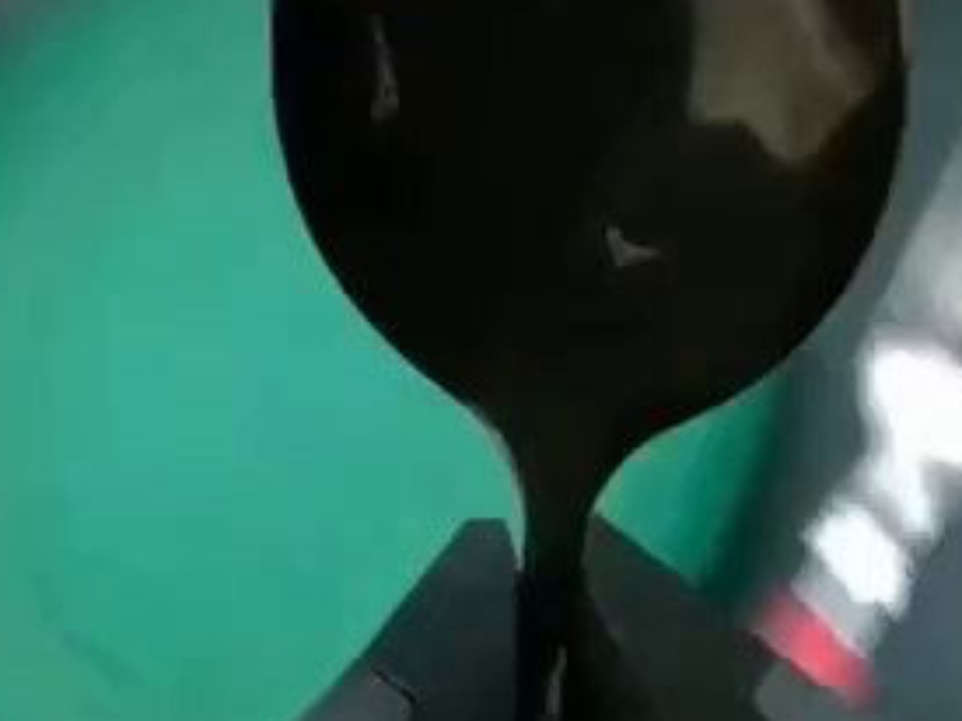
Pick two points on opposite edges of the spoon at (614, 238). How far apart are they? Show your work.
Actual size ≈ 4.5 cm
Endpoints: (316, 238), (872, 238)
Apparent size = 872 - 316 = 556 px
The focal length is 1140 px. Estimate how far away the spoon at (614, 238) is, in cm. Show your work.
Depth = focal length × actual size / apparent size = 1140 × 4.5 / 556 = 9.2 cm
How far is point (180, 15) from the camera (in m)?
0.318
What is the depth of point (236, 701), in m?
0.253
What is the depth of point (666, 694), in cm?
6.9
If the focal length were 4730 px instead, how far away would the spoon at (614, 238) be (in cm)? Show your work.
Depth = focal length × actual size / apparent size = 4730 × 4.5 / 556 = 38.3 cm
